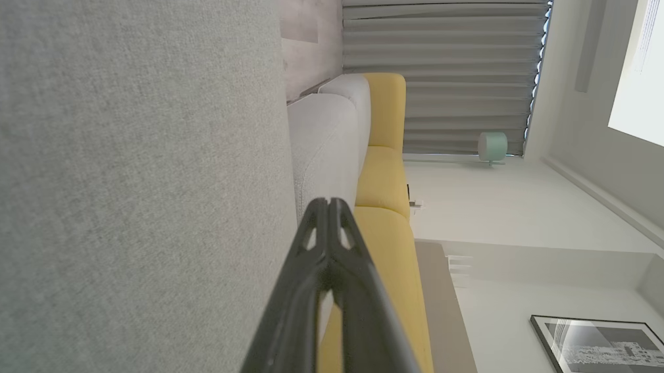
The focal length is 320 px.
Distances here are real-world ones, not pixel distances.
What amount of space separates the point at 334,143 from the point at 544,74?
3.207 meters

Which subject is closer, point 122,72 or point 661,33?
point 122,72

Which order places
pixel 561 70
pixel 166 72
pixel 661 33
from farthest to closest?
1. pixel 561 70
2. pixel 661 33
3. pixel 166 72

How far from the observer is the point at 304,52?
71.48 inches

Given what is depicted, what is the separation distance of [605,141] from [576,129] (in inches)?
16.24

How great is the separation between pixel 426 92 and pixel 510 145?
1.099 meters

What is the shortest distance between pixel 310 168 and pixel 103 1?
56.8cm

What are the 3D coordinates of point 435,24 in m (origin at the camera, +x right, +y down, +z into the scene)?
(1.023, -1.597, 3.143)

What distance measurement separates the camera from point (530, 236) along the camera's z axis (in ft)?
6.654

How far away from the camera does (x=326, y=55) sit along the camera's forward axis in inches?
96.84

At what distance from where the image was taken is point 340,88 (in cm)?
183.8

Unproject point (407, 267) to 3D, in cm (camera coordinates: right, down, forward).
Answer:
(30.3, 32.5, 130.0)

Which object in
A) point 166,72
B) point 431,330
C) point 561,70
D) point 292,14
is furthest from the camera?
point 561,70

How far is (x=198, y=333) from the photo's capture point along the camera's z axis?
0.188 m

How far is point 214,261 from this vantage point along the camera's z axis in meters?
0.201

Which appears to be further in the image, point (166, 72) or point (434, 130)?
point (434, 130)

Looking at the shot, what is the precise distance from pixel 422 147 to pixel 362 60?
1158 millimetres

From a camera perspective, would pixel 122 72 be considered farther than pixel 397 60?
No

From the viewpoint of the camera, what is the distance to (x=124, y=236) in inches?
5.22

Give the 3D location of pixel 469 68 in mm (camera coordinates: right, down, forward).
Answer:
(1395, -1205, 3256)

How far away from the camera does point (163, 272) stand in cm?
15.6

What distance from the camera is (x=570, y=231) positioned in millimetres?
2067

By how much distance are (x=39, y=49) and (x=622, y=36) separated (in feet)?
11.499
